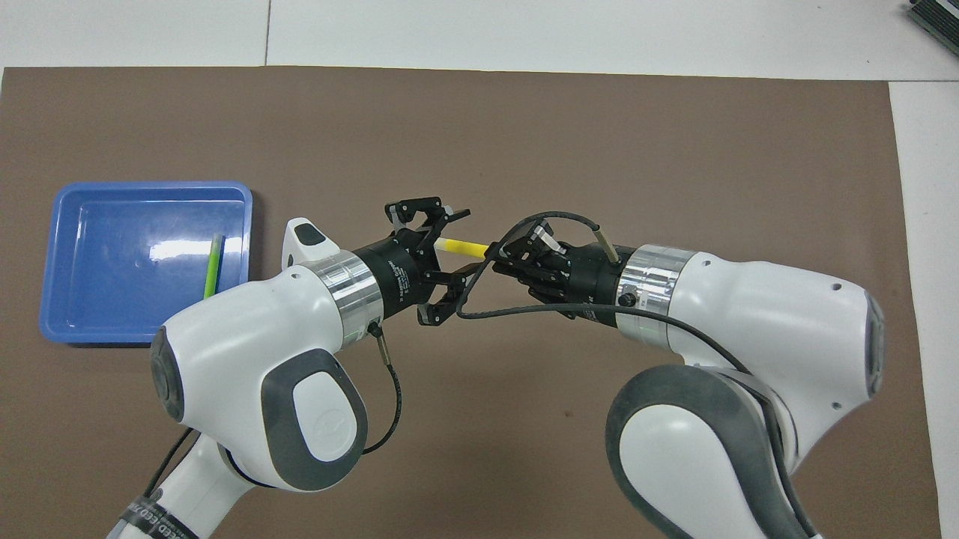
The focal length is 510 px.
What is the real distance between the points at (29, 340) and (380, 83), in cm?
73.2
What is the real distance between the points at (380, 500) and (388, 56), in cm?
76.7
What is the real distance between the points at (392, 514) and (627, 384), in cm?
61.3
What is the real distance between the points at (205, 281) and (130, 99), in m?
0.38
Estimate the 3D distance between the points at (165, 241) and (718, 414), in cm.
90.9
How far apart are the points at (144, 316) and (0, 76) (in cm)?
53.2
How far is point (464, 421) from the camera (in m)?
0.85
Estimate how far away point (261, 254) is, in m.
0.88
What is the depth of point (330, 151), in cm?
91.0
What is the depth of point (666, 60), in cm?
93.9
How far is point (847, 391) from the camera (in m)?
0.34
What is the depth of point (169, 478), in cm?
44.4
